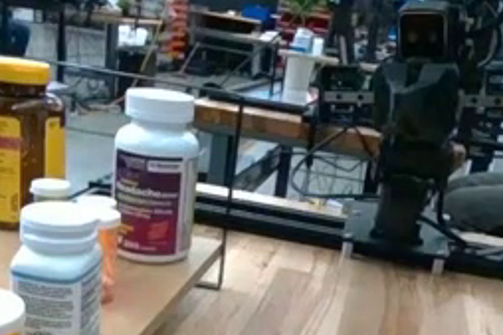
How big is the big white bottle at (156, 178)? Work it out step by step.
Real span: about 13.4 cm
Endpoints: (156, 88), (156, 262)
Span in the image = 262 - 88 = 174 px
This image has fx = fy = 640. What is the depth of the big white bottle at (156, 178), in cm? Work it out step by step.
Distance = focal length * real span / span in the image = 640 * 13.4 / 174 = 49.3 cm
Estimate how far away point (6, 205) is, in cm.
52.2
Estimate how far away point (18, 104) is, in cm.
50.3
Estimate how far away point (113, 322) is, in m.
0.413
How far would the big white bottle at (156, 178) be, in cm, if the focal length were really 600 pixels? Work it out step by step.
Distance = focal length * real span / span in the image = 600 * 13.4 / 174 = 46.2 cm
